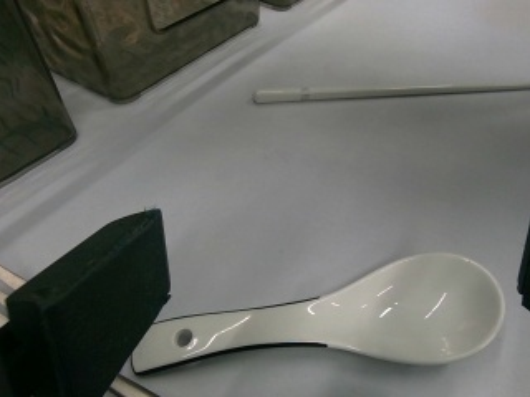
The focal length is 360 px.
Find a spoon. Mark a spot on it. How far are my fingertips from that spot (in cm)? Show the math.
Where the fingertips would meet: pixel (342, 222), depth ≈ 11.4 cm
Spoon: pixel (391, 308), depth ≈ 13.9 cm
Ahead = object depth − fingertip depth = 13.9 − 11.4 = 2.5 cm
Right of the fingertips ≈ 2.2 cm
Down from the fingertips ≈ 3.5 cm
Total distance = √(ahead² + right² + down²) = √(2.5² + 2.2² + 3.5²) = 4.8 cm
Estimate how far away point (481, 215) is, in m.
0.190
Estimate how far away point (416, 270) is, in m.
0.147
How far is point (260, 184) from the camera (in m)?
0.189
